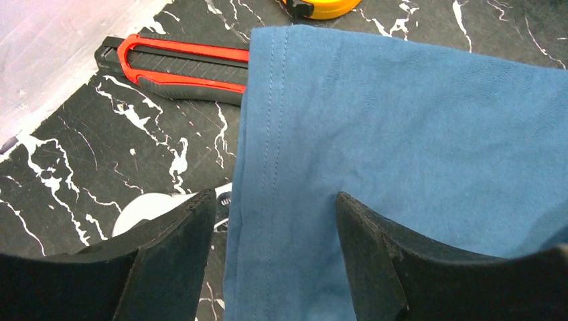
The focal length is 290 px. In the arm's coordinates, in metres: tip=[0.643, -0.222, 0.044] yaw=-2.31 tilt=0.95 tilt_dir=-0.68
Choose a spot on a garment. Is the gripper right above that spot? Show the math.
Garment: at (418, 126)
Where the gripper would land: (274, 197)
Error right in the image: about 0.075 m
Error up in the image: about 0.037 m
Image right, in the arm's axes = (cos(yaw), sin(yaw)) = (cos(-2.31), sin(-2.31)) = (-0.674, -0.739)
Image up, in the arm's axes = (-sin(yaw), cos(yaw)) = (0.739, -0.674)
Move = error right * image right + error up * image up = 0.075 * (-0.674, -0.739) + 0.037 * (0.739, -0.674) = (-0.023, -0.080) m
Goal = tip + move = (0.643, -0.222) + (-0.023, -0.080) = (0.620, -0.302) m
Length of the move = sqrt((-0.023)^2 + (-0.080)^2) = 0.083 m
Lined up (within 0.02 m)? 0.083 >= 0.02, so no
